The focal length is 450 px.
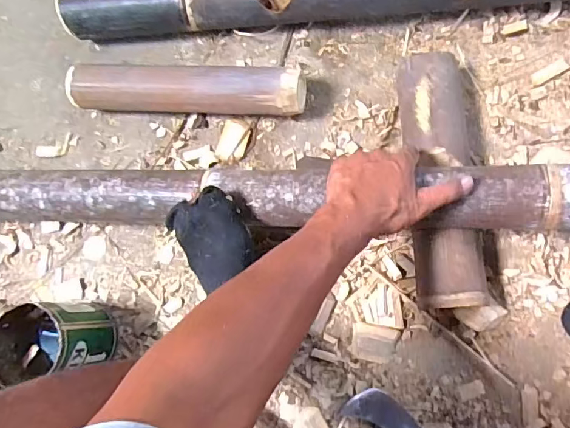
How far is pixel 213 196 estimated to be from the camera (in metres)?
0.504

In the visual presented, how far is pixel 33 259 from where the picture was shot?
685 mm

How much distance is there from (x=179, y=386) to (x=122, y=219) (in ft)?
1.227

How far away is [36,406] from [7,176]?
0.400 meters

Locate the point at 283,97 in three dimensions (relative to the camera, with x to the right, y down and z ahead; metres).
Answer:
(-0.002, -0.146, 0.575)

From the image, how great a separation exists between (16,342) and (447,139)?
571mm

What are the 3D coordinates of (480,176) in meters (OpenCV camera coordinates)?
(0.207, -0.039, 0.470)

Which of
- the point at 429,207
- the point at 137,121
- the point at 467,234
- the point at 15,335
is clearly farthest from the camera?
the point at 137,121

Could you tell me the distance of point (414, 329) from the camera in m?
0.564

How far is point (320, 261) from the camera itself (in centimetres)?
37.4

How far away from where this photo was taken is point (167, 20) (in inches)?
24.80

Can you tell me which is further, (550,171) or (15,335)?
(15,335)

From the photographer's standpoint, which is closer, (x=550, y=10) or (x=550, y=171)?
(x=550, y=171)

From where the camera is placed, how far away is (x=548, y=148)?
0.552 metres

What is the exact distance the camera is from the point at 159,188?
0.554 metres

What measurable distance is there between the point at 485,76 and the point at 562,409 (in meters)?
0.419

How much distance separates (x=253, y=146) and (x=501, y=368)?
0.429 m

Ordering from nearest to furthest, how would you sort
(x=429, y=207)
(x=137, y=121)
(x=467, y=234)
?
(x=429, y=207) < (x=467, y=234) < (x=137, y=121)

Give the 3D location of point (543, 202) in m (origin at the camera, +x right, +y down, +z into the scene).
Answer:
(0.262, -0.011, 0.447)

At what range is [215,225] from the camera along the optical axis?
0.510m

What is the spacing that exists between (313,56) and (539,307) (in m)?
0.438

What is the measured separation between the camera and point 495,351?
542mm
